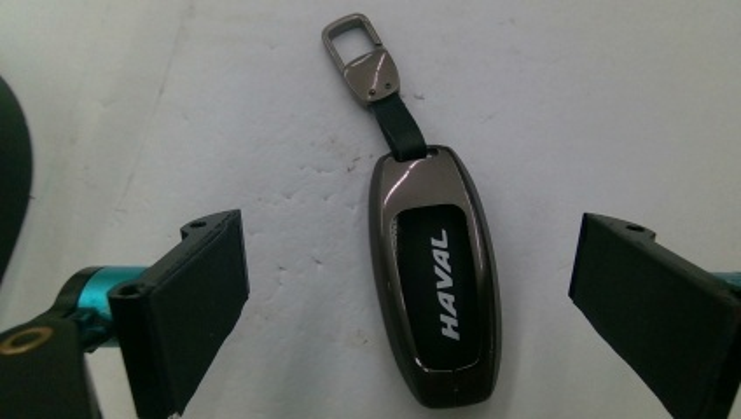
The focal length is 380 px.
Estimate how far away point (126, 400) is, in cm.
13.4
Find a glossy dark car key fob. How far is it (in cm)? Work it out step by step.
Location: (430, 243)
Endpoints: (371, 218), (477, 195)
Apparent span = sqrt((477 - 371)**2 + (218 - 195)**2) = 108 px
Physical span ~ 3.8 cm
Distance = focal length * physical span / apparent span = 380 * 3.8 / 108 = 13.4 cm
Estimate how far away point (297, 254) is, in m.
0.15
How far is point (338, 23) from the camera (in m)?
0.16
